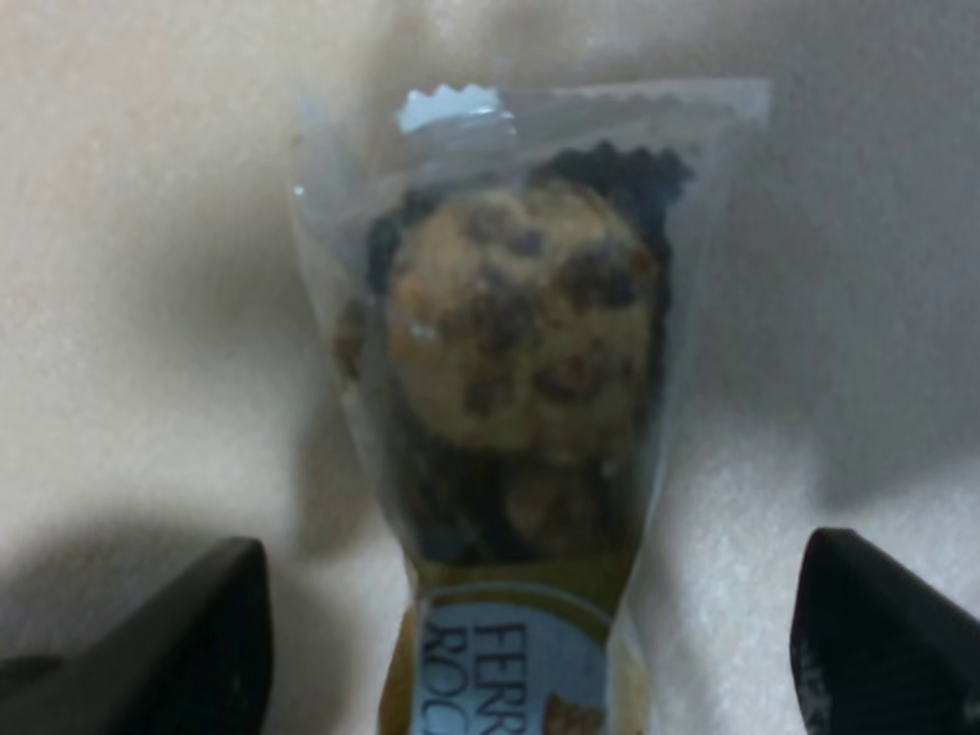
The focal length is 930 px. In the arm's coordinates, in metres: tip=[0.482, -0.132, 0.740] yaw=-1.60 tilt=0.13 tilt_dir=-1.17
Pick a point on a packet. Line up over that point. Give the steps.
Packet: at (519, 398)
Where the gripper would land: (515, 563)
Error right in the image ≈ -0.003 m
Error up in the image ≈ 0.037 m
Image right, in the arm's axes = (cos(yaw), sin(yaw)) = (cos(-1.60), sin(-1.60)) = (-0.029, -1.000)
Image up, in the arm's axes = (-sin(yaw), cos(yaw)) = (1.000, -0.029)
Move = error right · image right + error up · image up = -0.003 · (-0.029, -1.000) + 0.037 · (1.000, -0.029) = (0.037, 0.002) m
Goal = tip + move = (0.482, -0.132) + (0.037, 0.002) = (0.519, -0.130) m
Distance to move = √(0.037² + 0.002²) = 0.037 m
Lined up before the move (within 0.02 m)? 0.037 ≥ 0.02, so no
